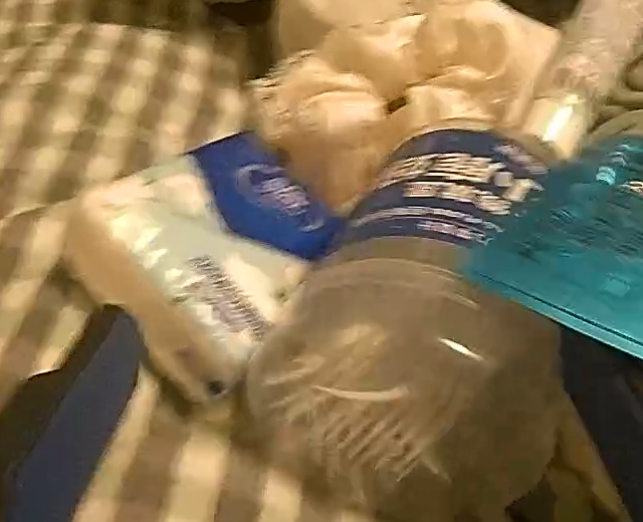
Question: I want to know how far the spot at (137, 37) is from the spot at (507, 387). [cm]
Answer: 19.7 cm

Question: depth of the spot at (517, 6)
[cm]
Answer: 24.5 cm

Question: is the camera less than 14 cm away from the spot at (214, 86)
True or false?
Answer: False

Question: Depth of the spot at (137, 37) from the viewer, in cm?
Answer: 23.0 cm

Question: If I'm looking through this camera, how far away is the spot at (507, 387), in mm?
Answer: 112 mm

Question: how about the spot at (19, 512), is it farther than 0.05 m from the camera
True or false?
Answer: True

